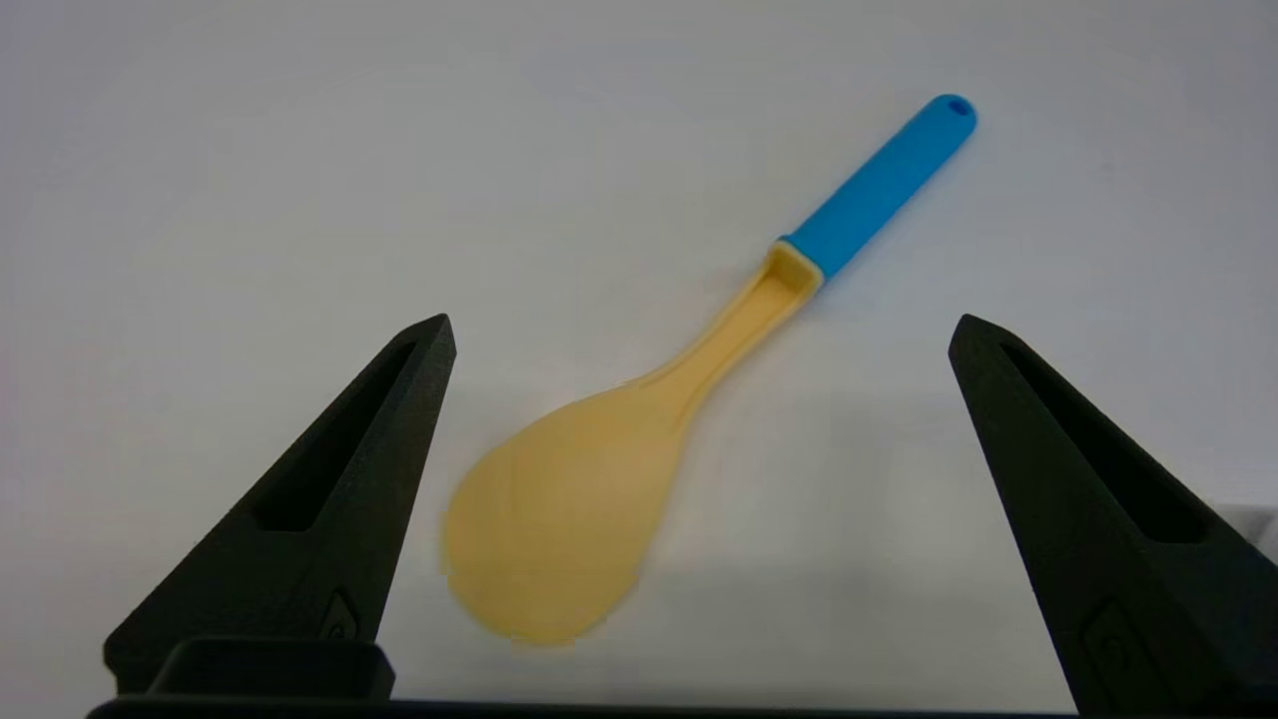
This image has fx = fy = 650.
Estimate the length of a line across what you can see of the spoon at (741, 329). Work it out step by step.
Real size ≈ 22.4 cm
Opposite edges: (470, 614), (962, 98)
Size in pixels = sqrt((962 - 470)^2 + (614 - 98)^2) = 713 px
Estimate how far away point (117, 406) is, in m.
0.192
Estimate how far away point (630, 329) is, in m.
0.199
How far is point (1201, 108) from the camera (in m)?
0.226
